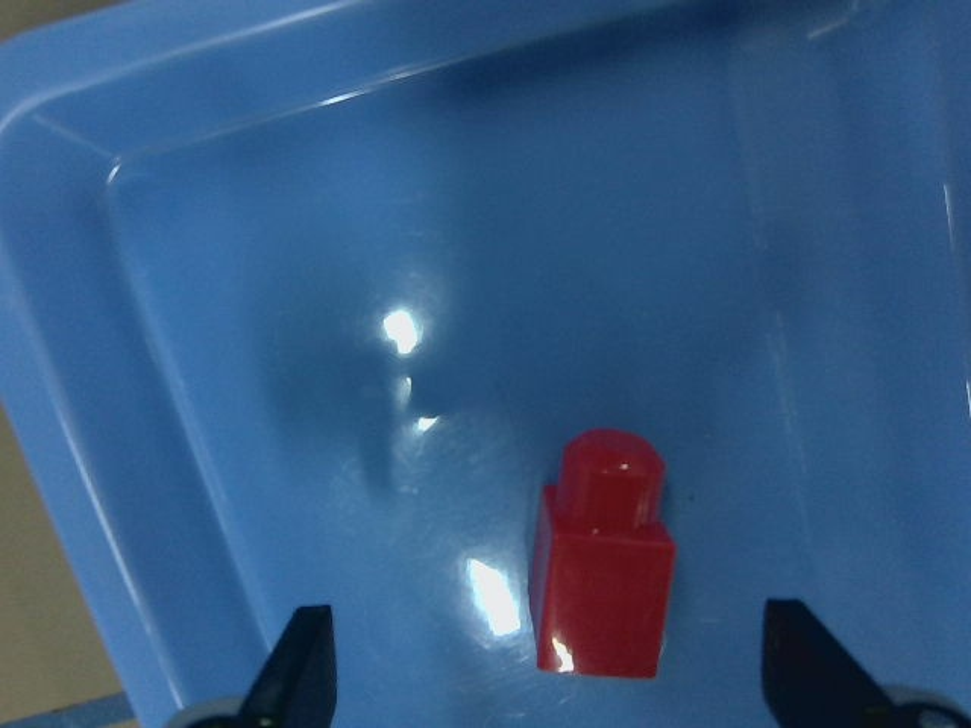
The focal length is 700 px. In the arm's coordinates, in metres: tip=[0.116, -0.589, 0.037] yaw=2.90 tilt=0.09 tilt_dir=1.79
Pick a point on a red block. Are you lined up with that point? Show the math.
Red block: at (604, 549)
Spot straight below the gripper: (534, 572)
Offset right in the picture ≈ 0.017 m
Offset up in the picture ≈ 0.008 m
Picture right, in the arm's axes = (cos(yaw), sin(yaw)) = (cos(2.90), sin(2.90)) = (-0.971, 0.239)
Picture up, in the arm's axes = (-sin(yaw), cos(yaw)) = (-0.239, -0.971)
Move = offset right × picture right + offset up × picture up = 0.017 × (-0.971, 0.239) + 0.008 × (-0.239, -0.971) = (-0.018, -0.004) m
Target = tip + move = (0.116, -0.589) + (-0.018, -0.004) = (0.098, -0.593) m
Distance to move = √((-0.018)² + (-0.004)²) = 0.018 m
Lined up (within 0.02 m)? 0.018 < 0.02, so yes
